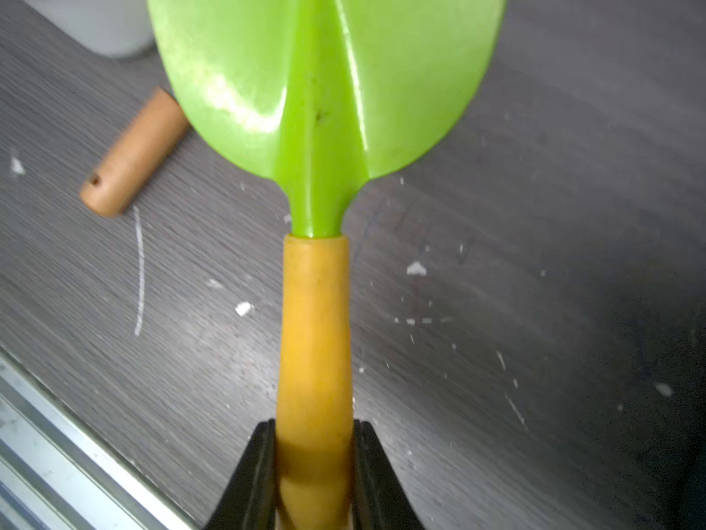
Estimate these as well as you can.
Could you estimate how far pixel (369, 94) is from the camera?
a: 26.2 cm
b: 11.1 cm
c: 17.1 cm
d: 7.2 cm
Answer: d
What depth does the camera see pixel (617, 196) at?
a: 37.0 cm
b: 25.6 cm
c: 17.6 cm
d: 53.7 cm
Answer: c
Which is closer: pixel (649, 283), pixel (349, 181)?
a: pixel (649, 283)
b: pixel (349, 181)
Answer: b
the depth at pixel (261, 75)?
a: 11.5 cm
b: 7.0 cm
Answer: b
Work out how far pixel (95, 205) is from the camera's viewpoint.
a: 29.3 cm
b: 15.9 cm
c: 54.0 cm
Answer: b
